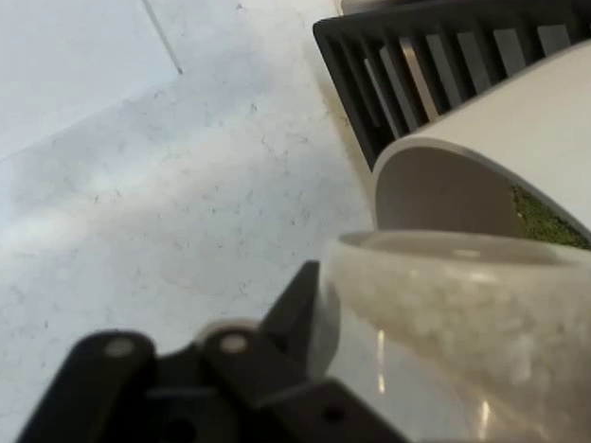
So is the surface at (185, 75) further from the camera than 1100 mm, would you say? No.
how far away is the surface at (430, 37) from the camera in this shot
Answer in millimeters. Approximately 435 mm.
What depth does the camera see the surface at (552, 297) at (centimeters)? Approximately 13.8 cm.
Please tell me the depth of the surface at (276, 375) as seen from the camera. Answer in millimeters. Approximately 109 mm.
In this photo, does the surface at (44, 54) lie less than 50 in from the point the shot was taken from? Yes.
